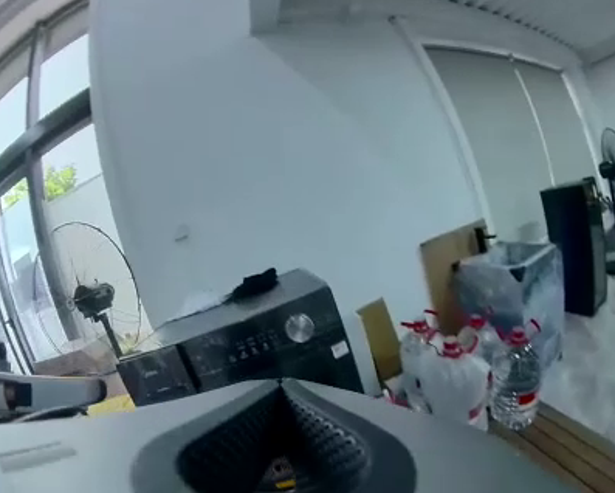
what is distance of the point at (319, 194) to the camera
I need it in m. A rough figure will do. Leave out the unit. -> 1.3
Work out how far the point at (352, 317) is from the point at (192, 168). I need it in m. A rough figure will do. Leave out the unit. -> 1.2
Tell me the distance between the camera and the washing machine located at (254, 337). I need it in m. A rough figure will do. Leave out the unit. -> 0.5
